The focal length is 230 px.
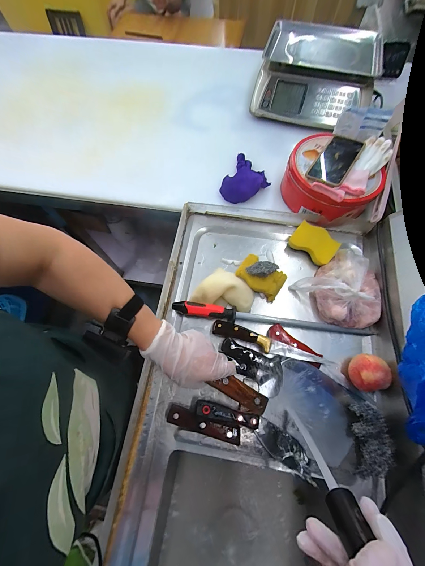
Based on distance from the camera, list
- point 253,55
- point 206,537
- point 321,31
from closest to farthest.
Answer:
point 206,537, point 321,31, point 253,55

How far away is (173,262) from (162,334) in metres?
0.232

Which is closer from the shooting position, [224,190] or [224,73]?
[224,190]

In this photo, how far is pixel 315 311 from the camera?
21.34 inches

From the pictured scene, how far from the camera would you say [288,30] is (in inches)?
27.89

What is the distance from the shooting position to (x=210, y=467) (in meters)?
0.581

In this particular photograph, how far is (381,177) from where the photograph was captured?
551mm

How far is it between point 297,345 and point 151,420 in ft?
1.064

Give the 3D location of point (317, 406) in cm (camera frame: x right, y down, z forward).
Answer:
(19.4, 22.9, 43.4)

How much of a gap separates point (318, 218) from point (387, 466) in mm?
497

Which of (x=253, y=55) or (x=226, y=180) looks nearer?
(x=226, y=180)

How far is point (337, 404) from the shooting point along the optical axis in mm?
460

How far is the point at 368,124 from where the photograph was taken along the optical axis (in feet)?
1.821

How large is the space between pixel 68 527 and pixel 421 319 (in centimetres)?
49.8

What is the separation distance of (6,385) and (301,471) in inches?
18.20

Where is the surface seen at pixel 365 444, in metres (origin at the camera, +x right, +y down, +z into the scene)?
(0.264, 0.280, 0.405)

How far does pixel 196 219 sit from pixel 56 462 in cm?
54.4

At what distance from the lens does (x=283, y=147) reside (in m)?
0.776

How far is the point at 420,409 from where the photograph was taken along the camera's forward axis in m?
0.318

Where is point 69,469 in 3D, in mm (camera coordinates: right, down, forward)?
(-119, 156, 196)

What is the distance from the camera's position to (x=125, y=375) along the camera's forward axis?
0.540m

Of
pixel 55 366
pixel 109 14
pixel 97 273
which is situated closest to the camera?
pixel 55 366

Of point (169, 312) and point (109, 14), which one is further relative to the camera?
point (109, 14)
